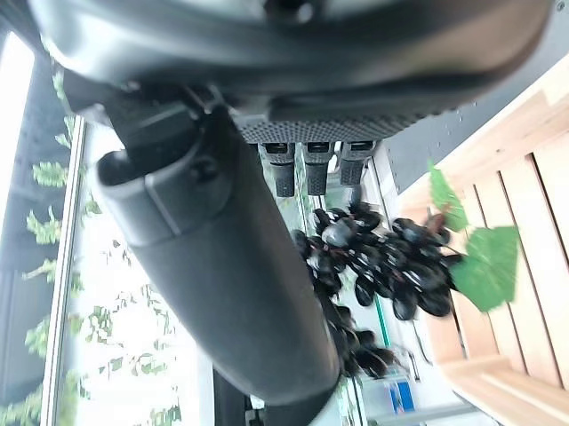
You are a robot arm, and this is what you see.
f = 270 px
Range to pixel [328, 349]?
10.4cm.

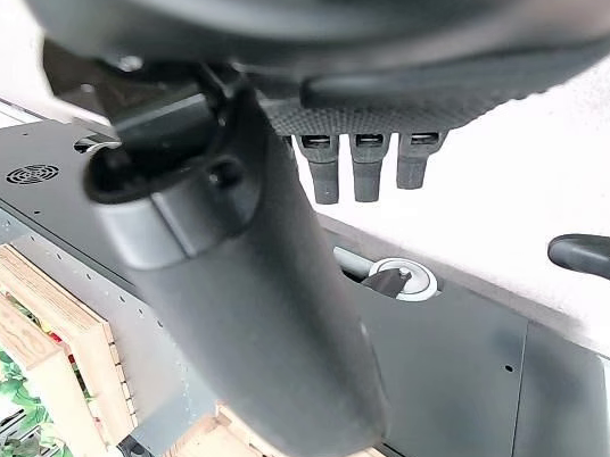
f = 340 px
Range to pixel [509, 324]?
58.2cm.

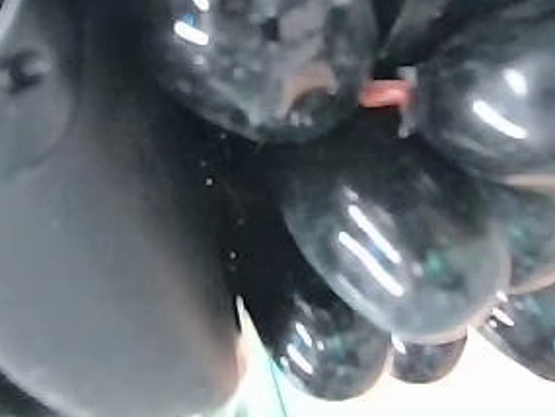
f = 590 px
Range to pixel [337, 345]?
9.1cm.

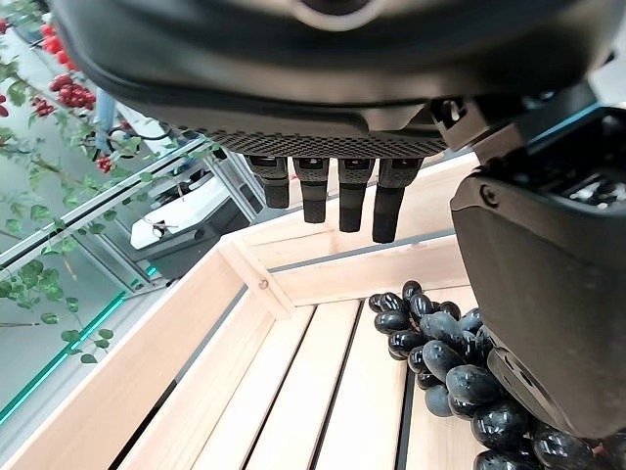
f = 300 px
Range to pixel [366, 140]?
7.7cm.

